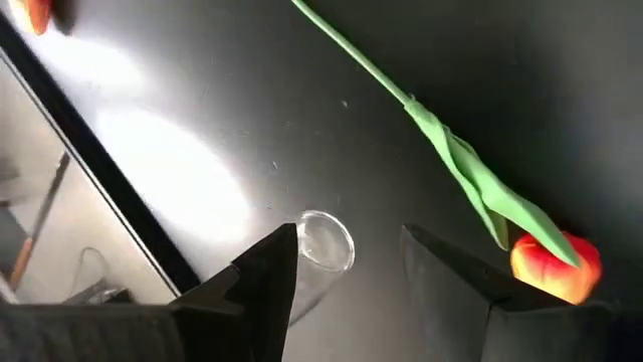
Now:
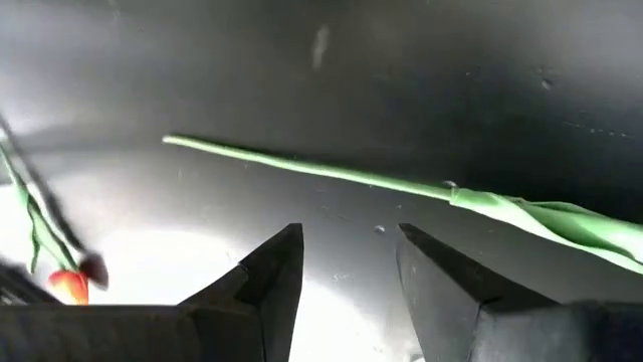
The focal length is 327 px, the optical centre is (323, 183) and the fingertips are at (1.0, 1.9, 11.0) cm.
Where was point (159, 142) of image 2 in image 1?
out of view
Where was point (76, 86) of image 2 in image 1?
out of view
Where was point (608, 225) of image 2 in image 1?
[481, 169]
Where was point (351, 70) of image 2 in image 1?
out of view
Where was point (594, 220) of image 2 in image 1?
[476, 162]
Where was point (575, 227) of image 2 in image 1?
[465, 162]
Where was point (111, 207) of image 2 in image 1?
out of view
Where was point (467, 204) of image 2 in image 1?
[414, 114]
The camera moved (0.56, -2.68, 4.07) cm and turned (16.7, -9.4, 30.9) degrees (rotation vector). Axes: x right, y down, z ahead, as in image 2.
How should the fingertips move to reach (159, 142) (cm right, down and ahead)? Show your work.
Same point in image 1: out of view, so can't triangulate
Depth by eye ≈ 22.2 cm
Right of the camera ≈ -11.3 cm
Down from the camera ≈ -2.8 cm
From the fingertips = (right, down, depth) − fingertips = (-11.3, -2.8, 22.2) − (1.0, 1.9, 11.0) = (-12.3, -4.7, 11.2) cm
Would closing now pinch that exact spot? no
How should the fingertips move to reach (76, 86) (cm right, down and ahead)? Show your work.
Same point in image 1: out of view, so can't triangulate
Depth by eye ≈ 23.9 cm
Right of the camera ≈ -18.3 cm
Down from the camera ≈ -7.2 cm
From the fingertips = (right, down, depth) − fingertips = (-18.3, -7.2, 23.9) − (1.0, 1.9, 11.0) = (-19.3, -9.1, 12.9) cm
Would closing now pinch that exact spot? no
